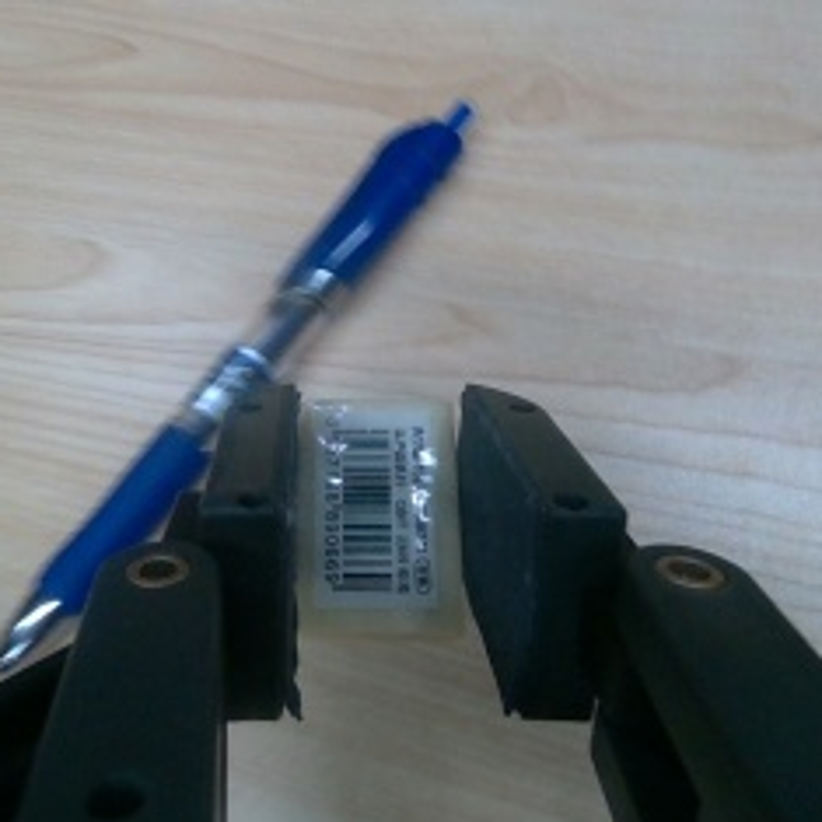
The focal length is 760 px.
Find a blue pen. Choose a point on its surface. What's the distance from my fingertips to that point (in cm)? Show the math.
Where the fingertips would meet: pixel (363, 463), depth ≈ 11.2 cm
Blue pen: pixel (404, 173), depth ≈ 15.7 cm
Forward = object depth - fingertip depth = 15.7 - 11.2 = 4.5 cm
Right of the fingertips ≈ 1.2 cm
Down from the fingertips ≈ -5.7 cm
Total distance = √(forward² + right² + down²) = √(4.5² + 1.2² + (-5.7)²) = 7.4 cm
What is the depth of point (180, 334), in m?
0.162
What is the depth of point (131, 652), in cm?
6.2
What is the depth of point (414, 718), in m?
0.127
